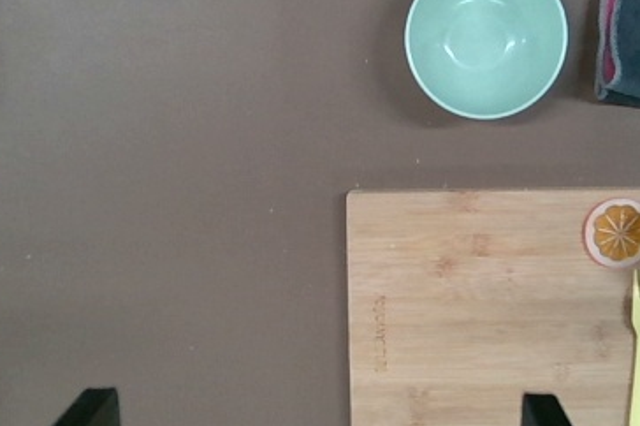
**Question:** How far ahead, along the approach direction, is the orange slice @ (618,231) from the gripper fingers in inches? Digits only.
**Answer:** 15.2

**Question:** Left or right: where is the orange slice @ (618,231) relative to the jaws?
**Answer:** right

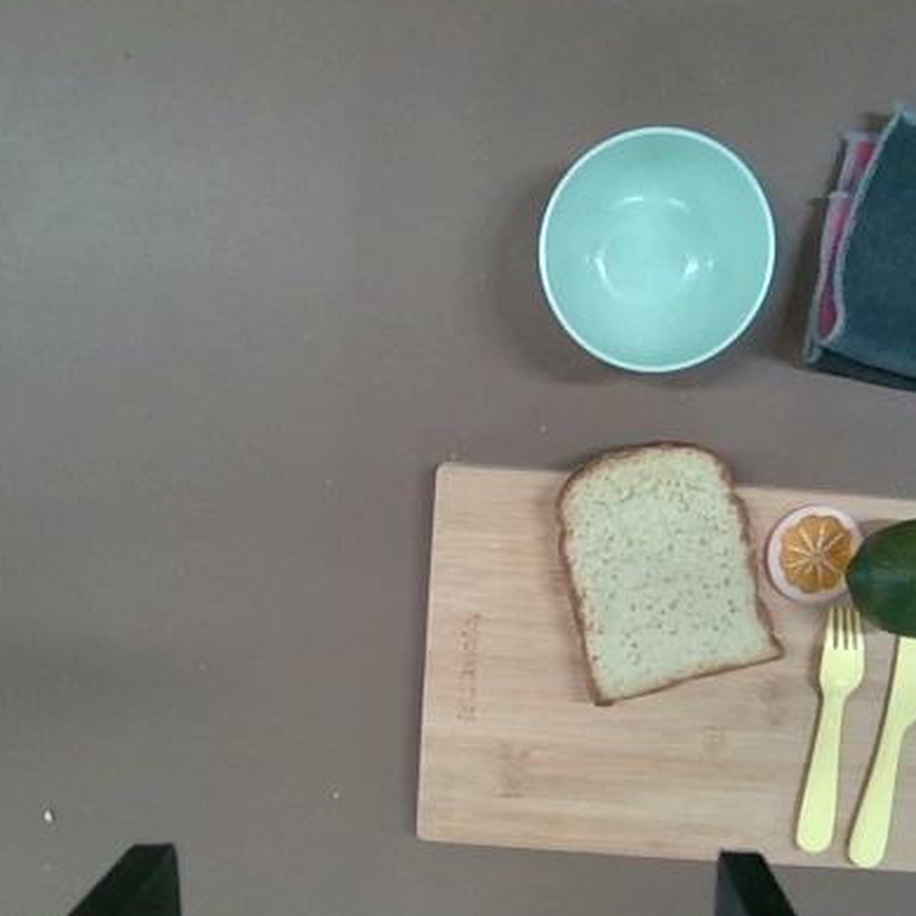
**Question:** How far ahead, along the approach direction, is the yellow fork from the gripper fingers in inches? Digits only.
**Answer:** 14.9

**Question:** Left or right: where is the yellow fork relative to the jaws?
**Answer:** right

